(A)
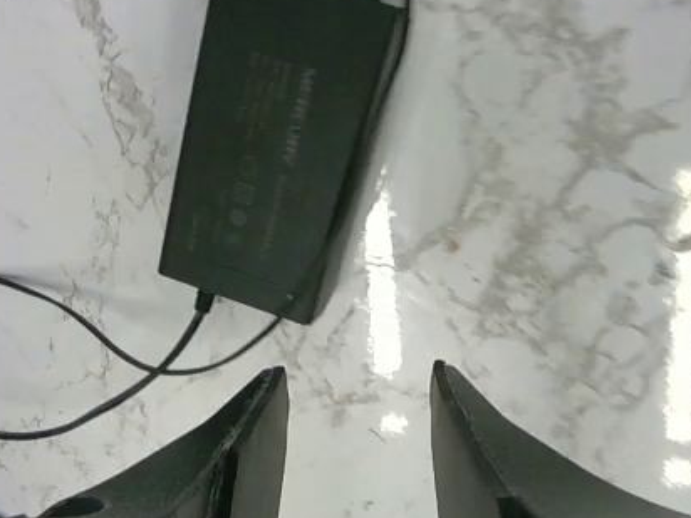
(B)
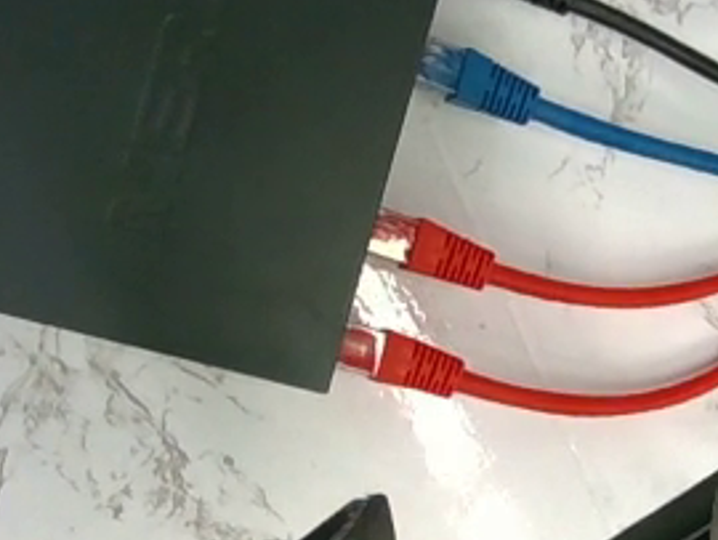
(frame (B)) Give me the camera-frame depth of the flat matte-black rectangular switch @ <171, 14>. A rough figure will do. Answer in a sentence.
In camera coordinates, the flat matte-black rectangular switch @ <171, 14> has a depth of 24 centimetres.
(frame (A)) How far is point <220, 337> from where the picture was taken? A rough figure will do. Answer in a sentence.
The depth of point <220, 337> is 27 centimetres.
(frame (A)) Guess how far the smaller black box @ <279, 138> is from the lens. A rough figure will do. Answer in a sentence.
From where the picture was taken, the smaller black box @ <279, 138> is about 21 centimetres away.
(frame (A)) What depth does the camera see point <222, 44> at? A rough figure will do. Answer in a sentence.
Point <222, 44> sits 21 centimetres from the camera.
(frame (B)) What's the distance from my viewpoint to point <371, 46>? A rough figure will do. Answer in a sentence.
The camera sees point <371, 46> at a depth of 25 centimetres.
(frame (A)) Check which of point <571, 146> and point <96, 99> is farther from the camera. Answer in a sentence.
Comparing how far point <571, 146> and point <96, 99> are from the camera, the farther is point <96, 99>.
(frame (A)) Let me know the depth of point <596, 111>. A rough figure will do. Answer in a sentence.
The camera is separated from point <596, 111> by 22 centimetres.
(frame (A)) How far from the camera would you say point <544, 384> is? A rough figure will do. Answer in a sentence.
Along the camera's viewing axis, point <544, 384> is 25 centimetres out.
